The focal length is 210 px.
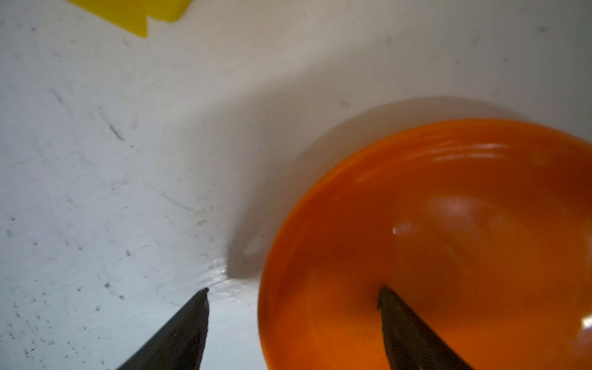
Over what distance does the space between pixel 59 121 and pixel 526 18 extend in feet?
0.629

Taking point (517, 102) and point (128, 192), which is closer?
point (517, 102)

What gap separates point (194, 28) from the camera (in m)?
0.082

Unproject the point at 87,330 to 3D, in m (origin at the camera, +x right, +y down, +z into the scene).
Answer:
(-0.122, 0.081, 0.121)

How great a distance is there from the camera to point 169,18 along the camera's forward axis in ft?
0.268

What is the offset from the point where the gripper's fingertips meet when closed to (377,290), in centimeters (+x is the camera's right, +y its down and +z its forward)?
(3.9, -0.4, 0.1)

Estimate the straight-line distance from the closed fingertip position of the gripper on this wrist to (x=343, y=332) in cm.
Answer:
3.1

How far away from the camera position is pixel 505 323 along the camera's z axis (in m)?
0.091

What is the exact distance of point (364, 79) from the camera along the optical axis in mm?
80

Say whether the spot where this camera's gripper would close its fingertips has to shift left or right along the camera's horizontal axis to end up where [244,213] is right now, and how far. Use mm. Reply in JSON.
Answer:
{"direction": "left", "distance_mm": 22}

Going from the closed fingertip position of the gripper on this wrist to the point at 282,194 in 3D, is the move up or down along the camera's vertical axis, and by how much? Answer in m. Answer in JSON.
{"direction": "up", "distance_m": 0.045}

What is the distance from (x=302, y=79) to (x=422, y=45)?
0.147ft

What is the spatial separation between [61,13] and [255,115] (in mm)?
89

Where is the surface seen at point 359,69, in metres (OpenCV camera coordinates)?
(0.024, -0.040, 0.079)

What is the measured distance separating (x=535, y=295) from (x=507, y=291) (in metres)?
0.011

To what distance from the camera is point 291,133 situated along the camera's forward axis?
0.087 meters

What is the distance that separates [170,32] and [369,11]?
0.253 feet

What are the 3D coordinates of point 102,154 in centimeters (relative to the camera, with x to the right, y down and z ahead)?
(-9.0, -1.2, 9.7)

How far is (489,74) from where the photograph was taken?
0.075 metres

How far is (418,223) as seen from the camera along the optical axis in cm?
8.7

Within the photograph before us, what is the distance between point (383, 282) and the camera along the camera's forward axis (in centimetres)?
9.4

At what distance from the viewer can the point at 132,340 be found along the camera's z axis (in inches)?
4.67
